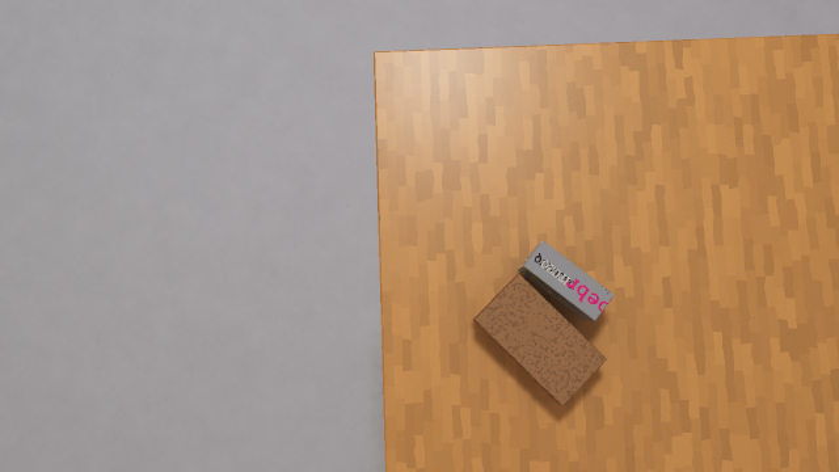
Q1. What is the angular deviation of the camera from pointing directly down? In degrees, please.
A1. 6

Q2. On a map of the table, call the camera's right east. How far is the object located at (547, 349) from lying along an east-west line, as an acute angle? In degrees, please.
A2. 45

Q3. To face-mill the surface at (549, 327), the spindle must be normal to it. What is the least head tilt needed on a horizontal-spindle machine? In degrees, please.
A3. 90

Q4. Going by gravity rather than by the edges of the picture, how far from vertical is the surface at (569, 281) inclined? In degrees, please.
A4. 90

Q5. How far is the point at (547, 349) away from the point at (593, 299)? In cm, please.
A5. 6.3

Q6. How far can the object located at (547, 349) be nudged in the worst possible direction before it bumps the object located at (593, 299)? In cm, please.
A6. 0.7

